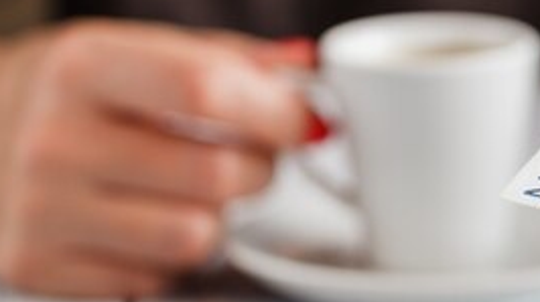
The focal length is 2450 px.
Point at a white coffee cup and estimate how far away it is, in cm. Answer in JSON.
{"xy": [431, 130], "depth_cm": 68.4}
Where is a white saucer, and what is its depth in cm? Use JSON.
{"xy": [435, 292], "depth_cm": 66.1}
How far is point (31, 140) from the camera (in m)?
0.707
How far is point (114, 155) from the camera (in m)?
0.703
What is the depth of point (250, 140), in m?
0.706
